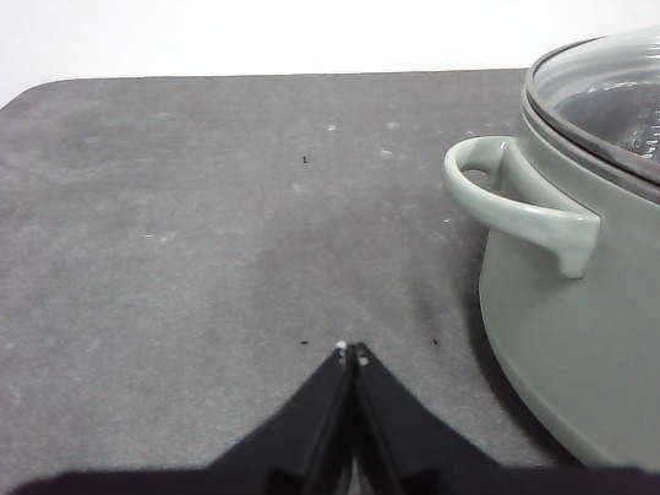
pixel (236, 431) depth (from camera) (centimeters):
26.2
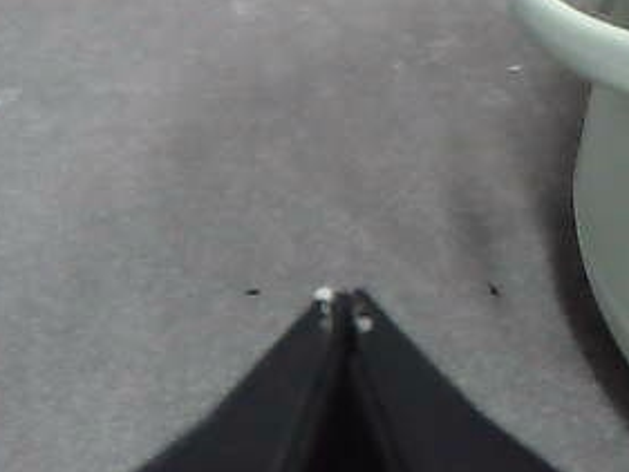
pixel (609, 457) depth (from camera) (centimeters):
26.4
